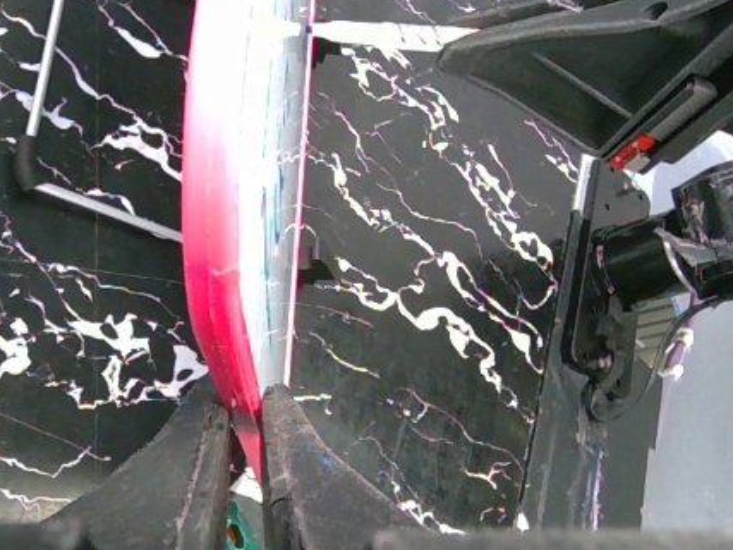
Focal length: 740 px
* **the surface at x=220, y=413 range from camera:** 11.5 centimetres
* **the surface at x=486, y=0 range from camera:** 61.8 centimetres
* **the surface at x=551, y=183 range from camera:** 60.4 centimetres
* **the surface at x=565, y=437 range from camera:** 52.9 centimetres
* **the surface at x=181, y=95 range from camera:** 39.5 centimetres
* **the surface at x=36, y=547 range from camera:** 3.0 centimetres
